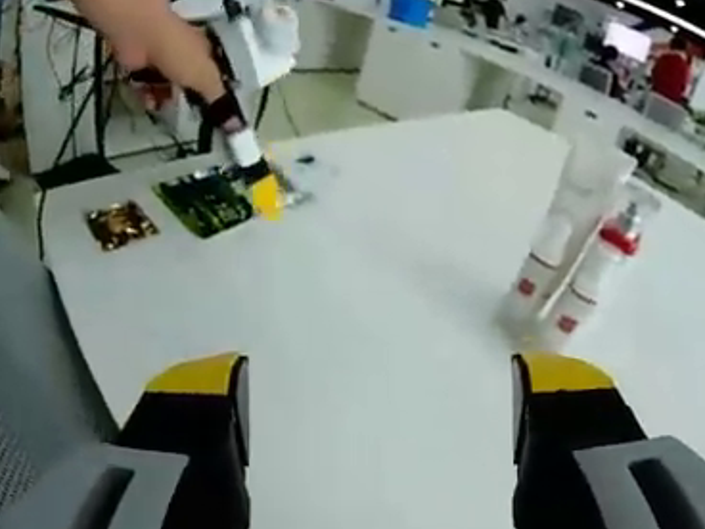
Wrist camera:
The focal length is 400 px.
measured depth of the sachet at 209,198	0.411 meters
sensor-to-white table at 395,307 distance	0.369 meters
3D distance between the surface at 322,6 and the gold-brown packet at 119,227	3.501 meters
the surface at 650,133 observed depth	2.103 meters
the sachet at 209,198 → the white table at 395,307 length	0.223 meters
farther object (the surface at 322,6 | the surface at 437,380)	The surface at 322,6
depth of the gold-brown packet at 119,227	0.342 meters
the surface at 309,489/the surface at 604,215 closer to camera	The surface at 309,489
